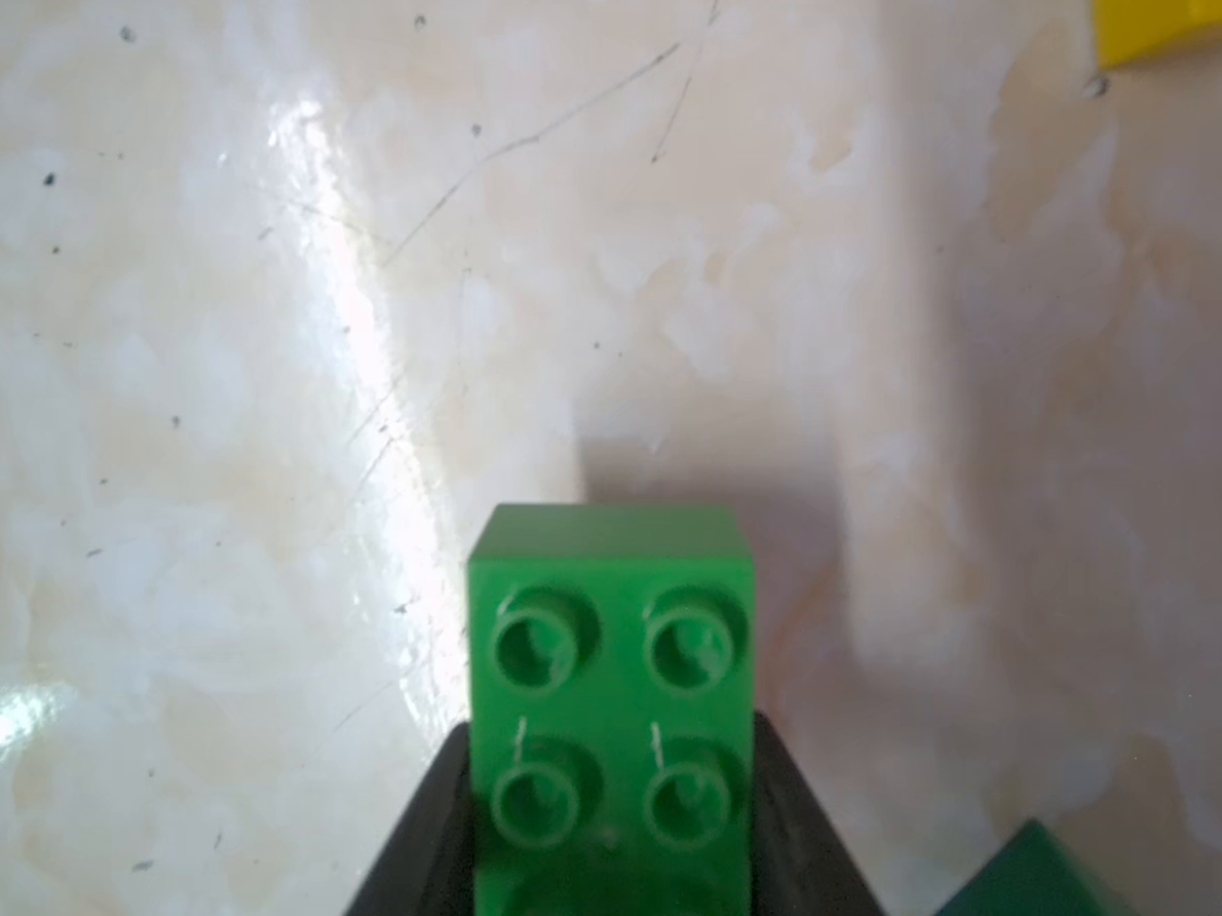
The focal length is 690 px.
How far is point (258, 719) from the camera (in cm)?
11.9
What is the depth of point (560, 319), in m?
0.11
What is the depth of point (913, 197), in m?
0.11
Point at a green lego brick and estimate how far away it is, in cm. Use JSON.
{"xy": [607, 593], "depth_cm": 7.6}
